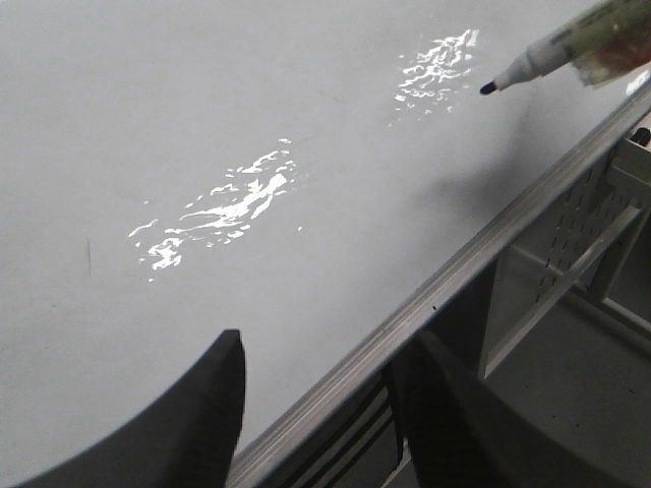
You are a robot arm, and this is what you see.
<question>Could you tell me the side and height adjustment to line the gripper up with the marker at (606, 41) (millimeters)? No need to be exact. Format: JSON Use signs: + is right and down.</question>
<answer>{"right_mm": 120, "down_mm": -69}</answer>
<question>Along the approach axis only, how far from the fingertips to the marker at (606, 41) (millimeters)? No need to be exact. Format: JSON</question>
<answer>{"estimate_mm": 127}</answer>
